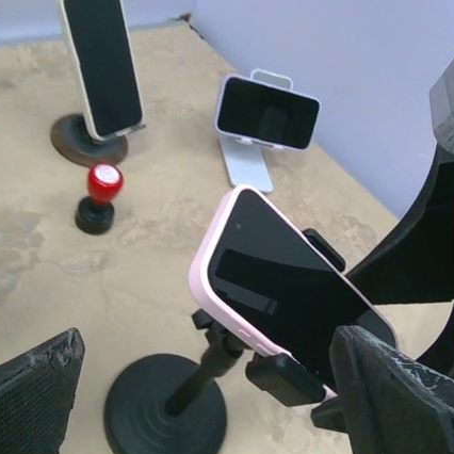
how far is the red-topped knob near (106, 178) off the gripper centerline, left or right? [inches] 4.8 inches left.
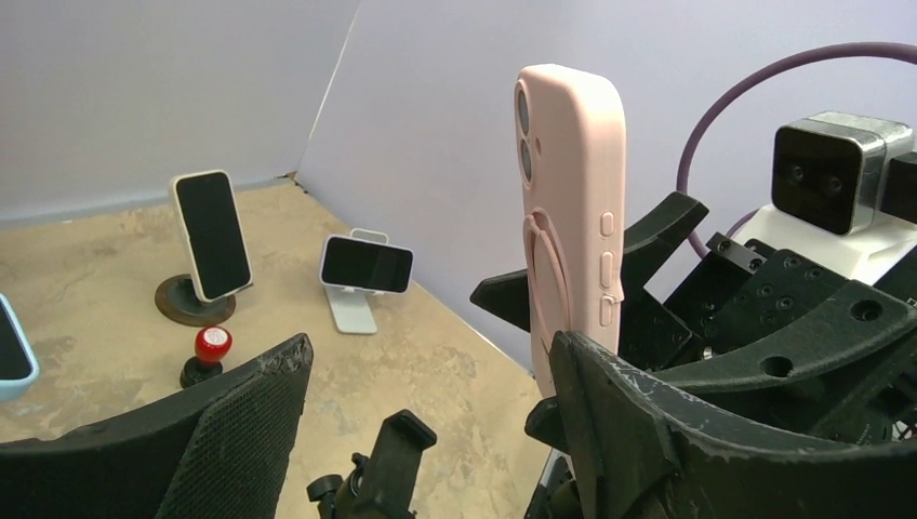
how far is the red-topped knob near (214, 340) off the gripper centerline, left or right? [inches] 10.1 inches left.
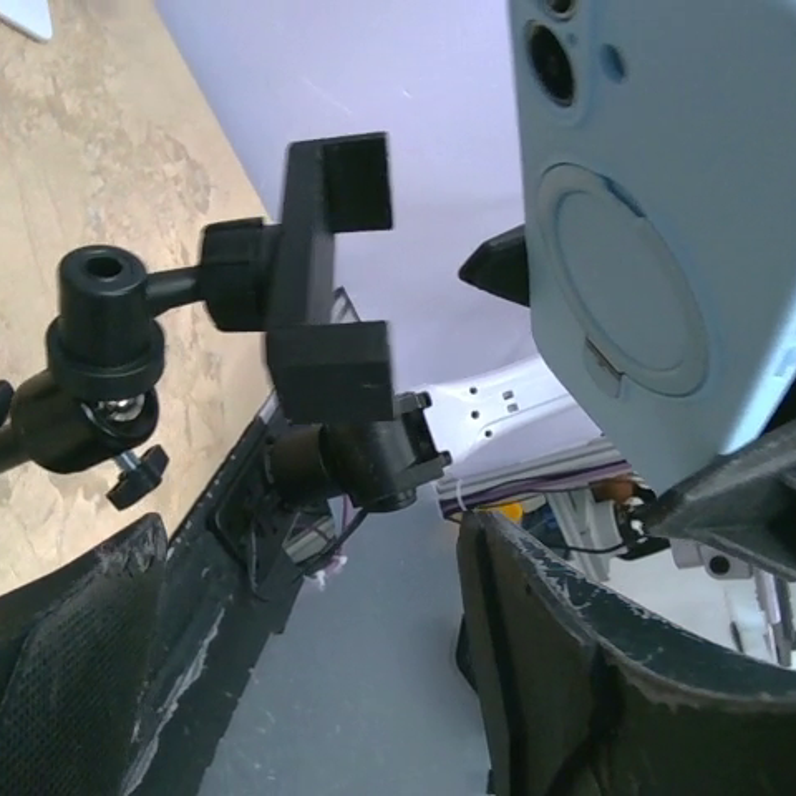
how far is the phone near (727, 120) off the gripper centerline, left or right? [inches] 2.3 inches right.
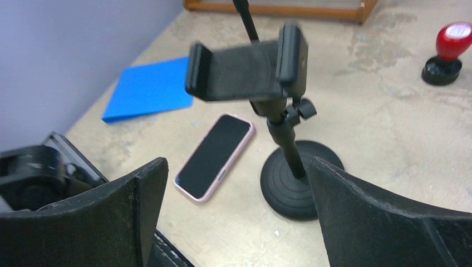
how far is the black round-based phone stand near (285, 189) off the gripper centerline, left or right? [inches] 2.4 inches right.
